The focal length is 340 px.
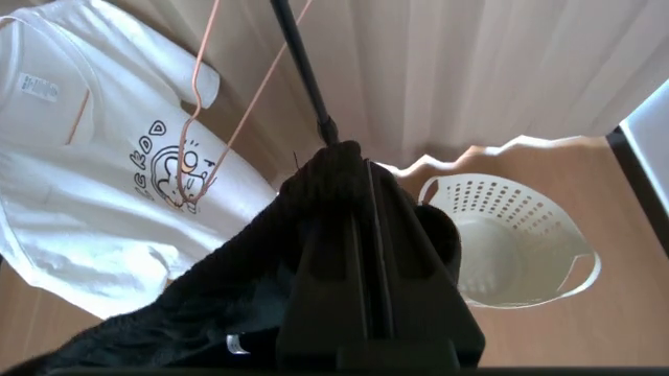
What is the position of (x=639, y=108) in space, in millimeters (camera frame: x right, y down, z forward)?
(1041, -271, 1159)

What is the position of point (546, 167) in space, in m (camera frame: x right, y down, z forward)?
(0.835, -0.079, 1.341)

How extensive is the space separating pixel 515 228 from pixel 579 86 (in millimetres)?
481

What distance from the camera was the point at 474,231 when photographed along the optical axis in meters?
1.25

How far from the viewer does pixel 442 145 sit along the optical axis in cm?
128.6

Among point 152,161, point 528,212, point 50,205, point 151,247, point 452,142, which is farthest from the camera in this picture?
point 452,142

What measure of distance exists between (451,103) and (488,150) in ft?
1.49

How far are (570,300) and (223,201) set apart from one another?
1160 millimetres

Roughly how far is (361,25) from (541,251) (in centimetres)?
87.1

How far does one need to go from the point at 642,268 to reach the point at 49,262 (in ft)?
5.19

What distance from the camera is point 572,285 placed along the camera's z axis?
0.85m

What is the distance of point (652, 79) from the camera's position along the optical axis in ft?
3.33

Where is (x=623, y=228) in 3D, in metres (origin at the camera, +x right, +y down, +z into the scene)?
(1.027, 0.145, 1.204)

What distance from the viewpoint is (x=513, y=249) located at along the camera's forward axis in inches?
46.68

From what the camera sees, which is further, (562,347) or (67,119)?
(562,347)

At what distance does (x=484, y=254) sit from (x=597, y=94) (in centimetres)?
62.0

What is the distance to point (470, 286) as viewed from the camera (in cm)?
118.9

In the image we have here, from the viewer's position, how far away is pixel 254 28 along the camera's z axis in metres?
0.73

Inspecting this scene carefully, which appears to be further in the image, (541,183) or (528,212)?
(541,183)

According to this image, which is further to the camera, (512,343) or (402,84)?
(512,343)

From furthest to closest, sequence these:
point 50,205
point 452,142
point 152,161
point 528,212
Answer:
point 452,142 → point 528,212 → point 152,161 → point 50,205

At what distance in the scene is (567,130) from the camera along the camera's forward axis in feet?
4.10

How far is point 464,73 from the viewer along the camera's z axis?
0.92 metres
